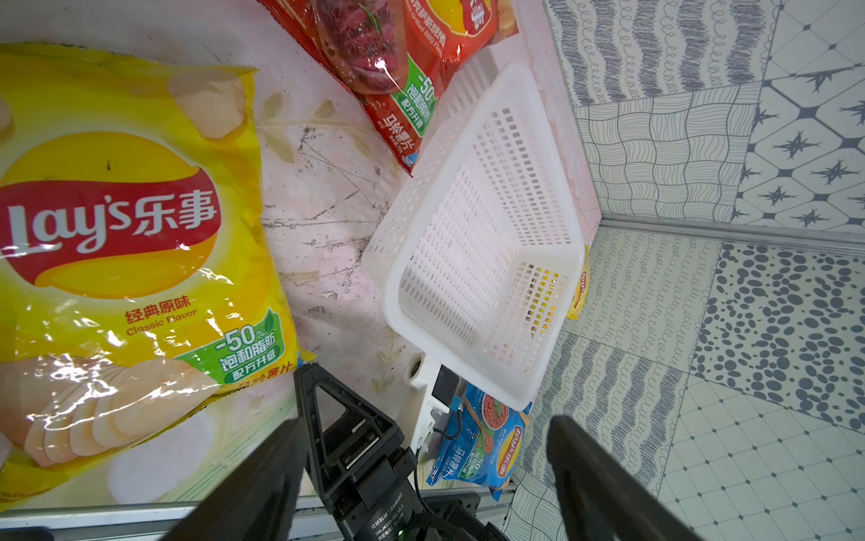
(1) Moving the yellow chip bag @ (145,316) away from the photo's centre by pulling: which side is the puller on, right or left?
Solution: left
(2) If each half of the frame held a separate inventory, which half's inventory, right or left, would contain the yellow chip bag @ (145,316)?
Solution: left
